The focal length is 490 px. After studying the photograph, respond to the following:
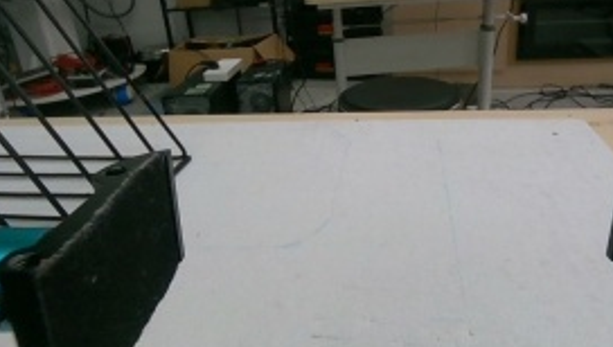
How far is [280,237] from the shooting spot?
286mm

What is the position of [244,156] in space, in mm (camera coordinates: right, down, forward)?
(-49, -14, 396)

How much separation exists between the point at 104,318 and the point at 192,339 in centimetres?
15.8

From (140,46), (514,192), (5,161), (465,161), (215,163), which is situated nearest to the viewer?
(514,192)

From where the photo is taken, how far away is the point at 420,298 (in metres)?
0.23

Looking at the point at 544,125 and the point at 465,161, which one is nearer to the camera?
the point at 465,161

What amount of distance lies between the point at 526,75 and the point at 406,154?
2436 mm

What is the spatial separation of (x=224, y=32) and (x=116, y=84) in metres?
0.85

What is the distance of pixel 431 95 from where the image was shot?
3.960ft

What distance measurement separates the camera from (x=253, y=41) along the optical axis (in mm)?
2867

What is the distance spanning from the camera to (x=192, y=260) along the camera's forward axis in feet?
0.90

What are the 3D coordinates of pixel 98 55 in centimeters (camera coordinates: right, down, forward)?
(-126.3, -72.4, 304.6)

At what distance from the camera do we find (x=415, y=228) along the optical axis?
28.0 cm

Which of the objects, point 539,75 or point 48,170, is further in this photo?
point 539,75

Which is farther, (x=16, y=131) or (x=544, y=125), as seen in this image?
(x=16, y=131)

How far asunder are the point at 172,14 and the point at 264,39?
886 mm

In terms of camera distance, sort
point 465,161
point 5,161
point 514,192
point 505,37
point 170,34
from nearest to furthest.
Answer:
point 514,192
point 465,161
point 5,161
point 505,37
point 170,34

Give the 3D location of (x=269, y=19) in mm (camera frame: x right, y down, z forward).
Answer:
(-242, -1026, 3233)

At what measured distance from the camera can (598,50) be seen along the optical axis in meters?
2.41

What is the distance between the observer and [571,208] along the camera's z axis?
28.2 cm

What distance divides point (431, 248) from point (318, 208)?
0.08 meters

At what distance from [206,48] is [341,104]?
1837 mm

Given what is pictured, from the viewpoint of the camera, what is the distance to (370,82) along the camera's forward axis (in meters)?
1.35
